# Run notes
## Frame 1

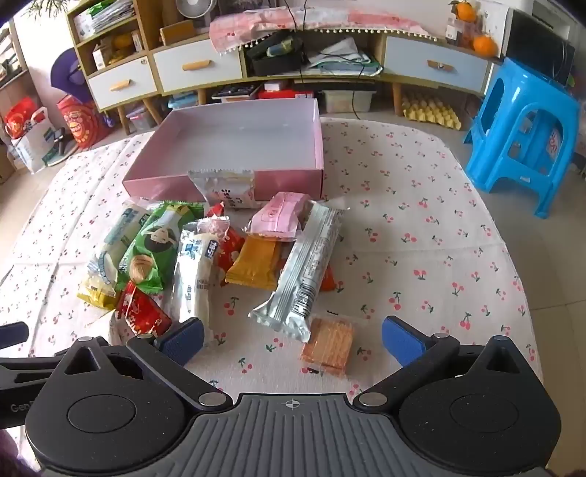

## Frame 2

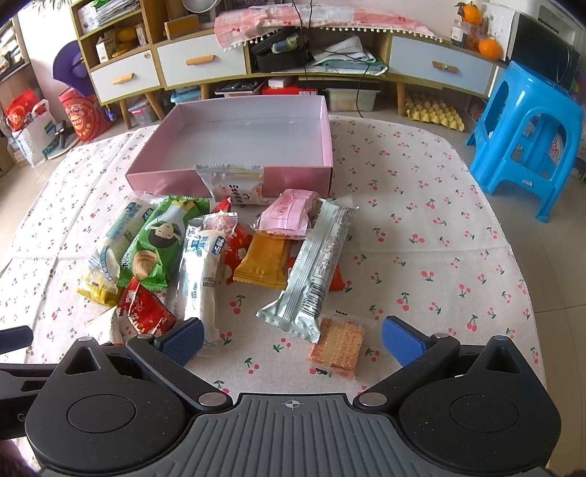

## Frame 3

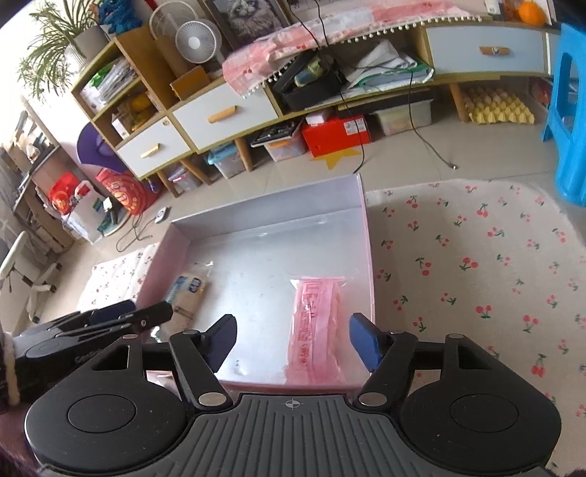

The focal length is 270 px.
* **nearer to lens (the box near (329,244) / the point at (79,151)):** The box near (329,244).
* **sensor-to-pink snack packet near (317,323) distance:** 19.8 centimetres.
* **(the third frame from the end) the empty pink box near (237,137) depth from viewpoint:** 39.9 centimetres.
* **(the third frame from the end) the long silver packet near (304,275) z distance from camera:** 21.4 centimetres.
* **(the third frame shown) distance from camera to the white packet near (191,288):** 28.7 centimetres.
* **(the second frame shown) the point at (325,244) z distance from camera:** 22.6 centimetres.
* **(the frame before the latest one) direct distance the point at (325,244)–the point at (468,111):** 146.3 centimetres.
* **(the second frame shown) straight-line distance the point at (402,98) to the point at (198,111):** 93.2 centimetres.
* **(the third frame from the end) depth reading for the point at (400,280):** 24.8 centimetres.
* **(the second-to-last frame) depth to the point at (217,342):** 21.0 centimetres.
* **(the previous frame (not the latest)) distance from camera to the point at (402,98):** 96.1 centimetres.
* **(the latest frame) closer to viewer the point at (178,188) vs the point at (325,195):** The point at (325,195).
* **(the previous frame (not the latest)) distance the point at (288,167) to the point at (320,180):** 3.8 centimetres.
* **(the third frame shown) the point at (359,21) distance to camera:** 57.5 centimetres.
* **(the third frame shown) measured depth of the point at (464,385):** 5.4 centimetres.
